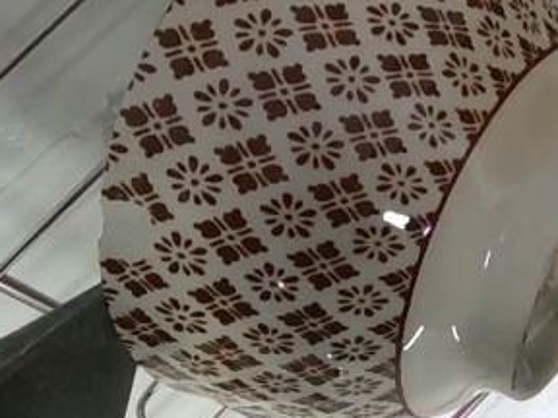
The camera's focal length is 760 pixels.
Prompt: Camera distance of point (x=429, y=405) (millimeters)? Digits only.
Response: 120

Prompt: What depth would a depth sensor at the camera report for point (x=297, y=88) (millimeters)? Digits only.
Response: 101

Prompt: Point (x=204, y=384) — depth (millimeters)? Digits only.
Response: 124

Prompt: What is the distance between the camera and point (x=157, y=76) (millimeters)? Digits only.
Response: 104

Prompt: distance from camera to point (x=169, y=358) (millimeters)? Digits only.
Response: 121

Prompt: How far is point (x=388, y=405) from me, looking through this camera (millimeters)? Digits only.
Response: 116

